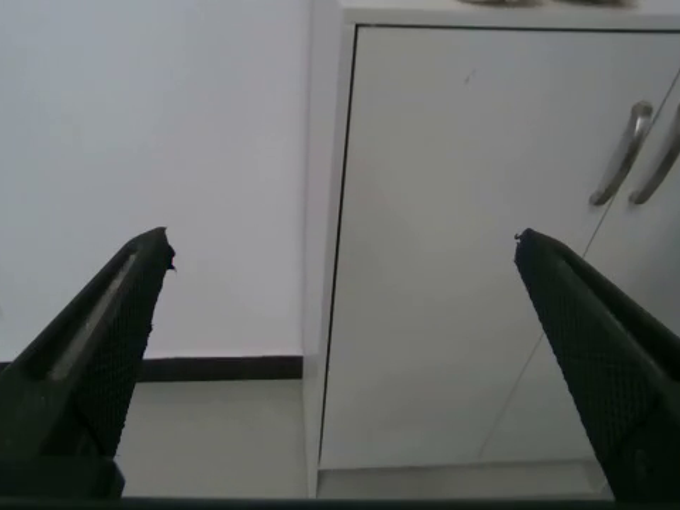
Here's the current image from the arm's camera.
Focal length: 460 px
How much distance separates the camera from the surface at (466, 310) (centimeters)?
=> 48.9cm
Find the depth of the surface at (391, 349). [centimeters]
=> 51.1cm
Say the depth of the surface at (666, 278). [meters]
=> 0.495m
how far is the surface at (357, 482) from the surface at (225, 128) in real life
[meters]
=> 0.601m
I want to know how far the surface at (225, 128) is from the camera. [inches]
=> 23.9in
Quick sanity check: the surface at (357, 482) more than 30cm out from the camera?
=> yes
